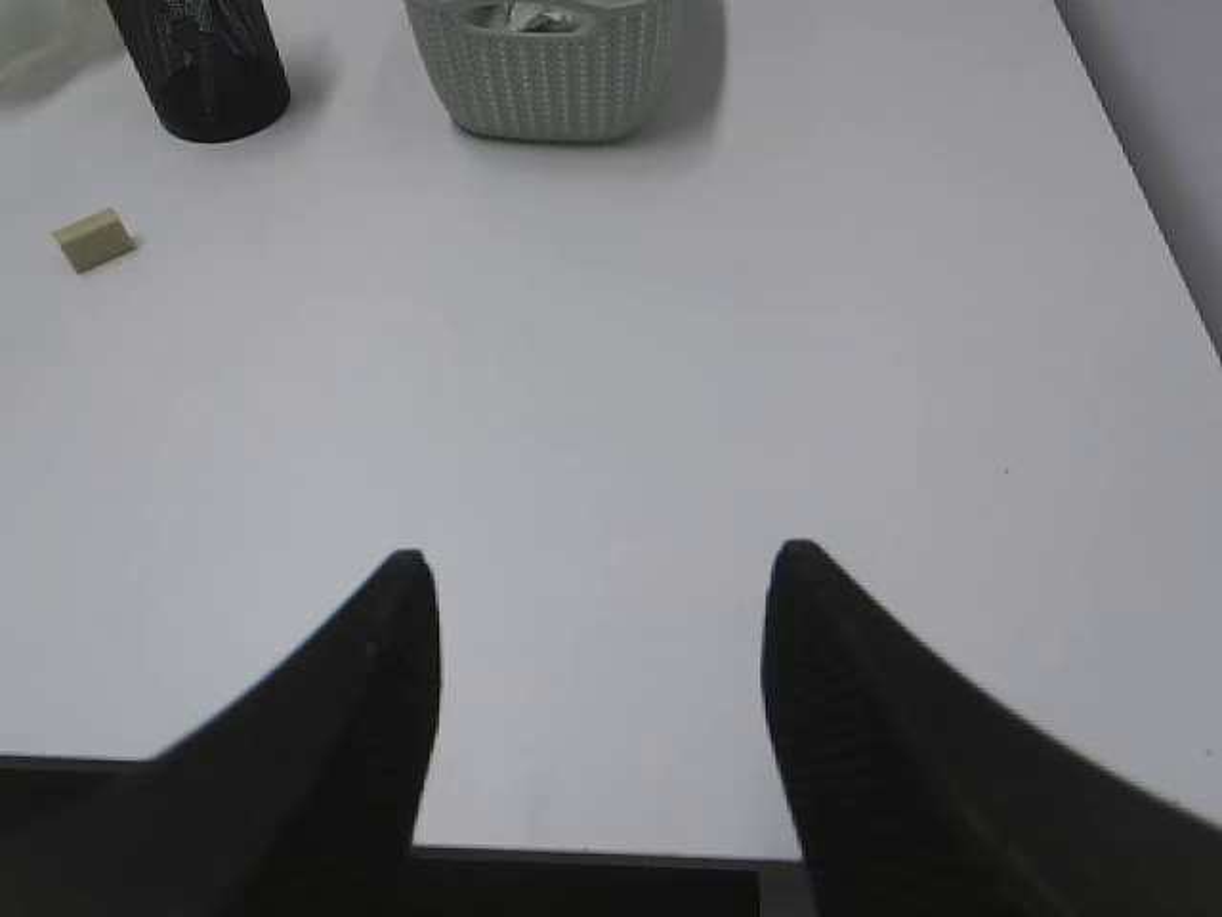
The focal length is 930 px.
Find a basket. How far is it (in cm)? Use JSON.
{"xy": [587, 85], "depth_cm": 49.2}
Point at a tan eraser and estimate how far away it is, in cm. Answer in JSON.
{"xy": [96, 239], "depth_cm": 47.0}
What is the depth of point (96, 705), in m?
0.335
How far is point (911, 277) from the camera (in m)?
0.458
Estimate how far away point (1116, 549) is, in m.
0.364
